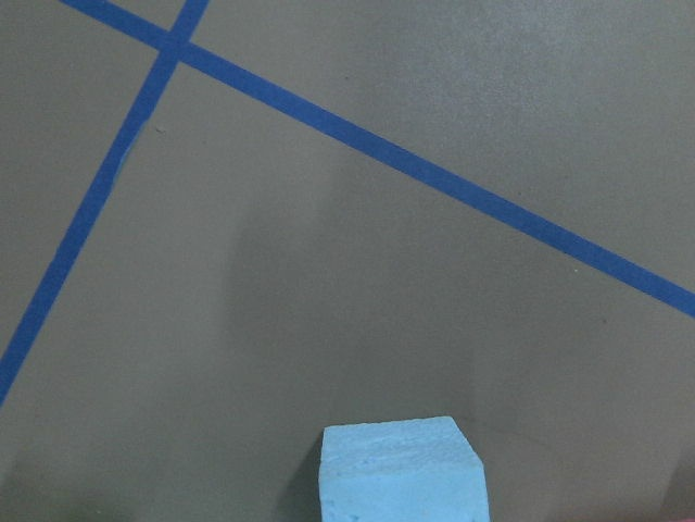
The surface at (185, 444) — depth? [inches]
9.2
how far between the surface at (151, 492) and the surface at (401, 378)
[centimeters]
12.8
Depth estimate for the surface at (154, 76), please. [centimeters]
23.5
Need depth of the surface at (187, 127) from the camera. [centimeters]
23.5
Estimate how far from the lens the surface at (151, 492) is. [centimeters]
23.3
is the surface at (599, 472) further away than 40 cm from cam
No
